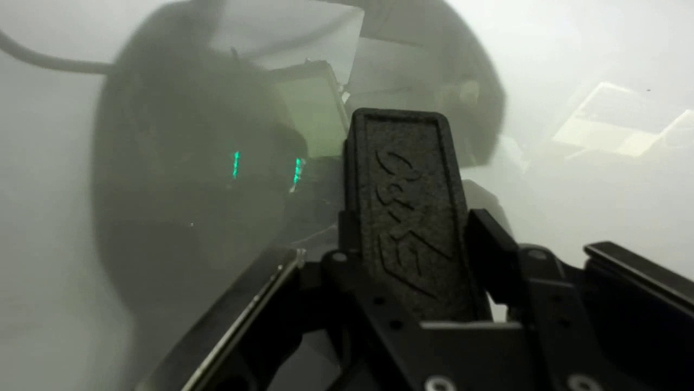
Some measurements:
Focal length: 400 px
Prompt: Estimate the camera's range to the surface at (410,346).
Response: 79 mm

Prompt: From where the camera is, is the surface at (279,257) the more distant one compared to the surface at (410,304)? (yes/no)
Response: no

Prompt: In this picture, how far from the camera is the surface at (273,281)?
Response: 110 mm

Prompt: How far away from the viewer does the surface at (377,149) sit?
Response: 183 mm

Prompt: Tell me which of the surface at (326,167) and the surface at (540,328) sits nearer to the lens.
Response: the surface at (540,328)

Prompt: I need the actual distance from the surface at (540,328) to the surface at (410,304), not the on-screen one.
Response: 62 mm

